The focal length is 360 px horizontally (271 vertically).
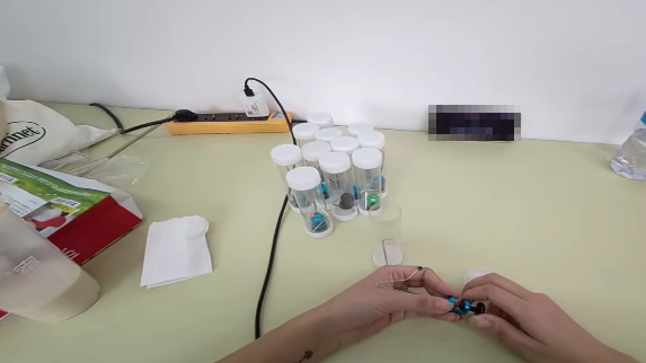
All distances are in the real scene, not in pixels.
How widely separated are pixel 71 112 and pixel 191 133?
0.976 feet

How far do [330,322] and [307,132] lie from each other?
0.280 m

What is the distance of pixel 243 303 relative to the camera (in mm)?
415

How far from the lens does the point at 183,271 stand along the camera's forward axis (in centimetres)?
45.4

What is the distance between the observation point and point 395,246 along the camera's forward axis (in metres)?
0.429

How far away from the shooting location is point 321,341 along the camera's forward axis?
33.6 centimetres

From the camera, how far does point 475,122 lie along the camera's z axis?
593mm

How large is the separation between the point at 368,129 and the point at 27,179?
1.343 ft

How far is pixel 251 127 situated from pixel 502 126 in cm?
45.7

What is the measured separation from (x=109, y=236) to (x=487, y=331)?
460 mm

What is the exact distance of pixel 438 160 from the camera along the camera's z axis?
1.886 feet

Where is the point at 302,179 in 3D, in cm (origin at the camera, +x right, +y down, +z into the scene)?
(-1.8, -0.4, 38.4)

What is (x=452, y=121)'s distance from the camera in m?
0.621

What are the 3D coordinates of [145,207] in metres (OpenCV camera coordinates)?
(-0.235, 0.044, 0.569)

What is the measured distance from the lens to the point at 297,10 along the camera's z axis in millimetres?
805

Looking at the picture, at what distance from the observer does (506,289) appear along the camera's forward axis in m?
0.314

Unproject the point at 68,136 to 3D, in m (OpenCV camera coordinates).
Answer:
(-0.401, -0.104, 0.687)
